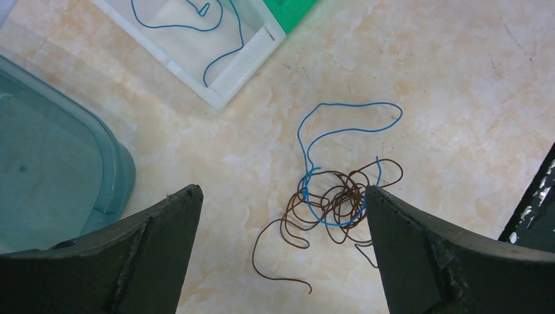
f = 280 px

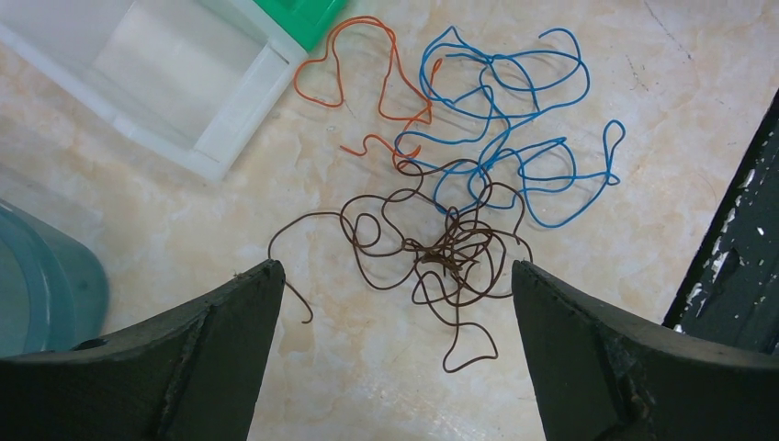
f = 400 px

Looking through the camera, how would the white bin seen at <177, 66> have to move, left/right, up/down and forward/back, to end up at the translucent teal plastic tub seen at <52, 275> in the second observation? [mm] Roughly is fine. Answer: 33 millimetres left, 165 millimetres down and 83 millimetres back.
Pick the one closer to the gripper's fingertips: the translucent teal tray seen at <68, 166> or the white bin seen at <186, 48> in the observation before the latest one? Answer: The white bin.
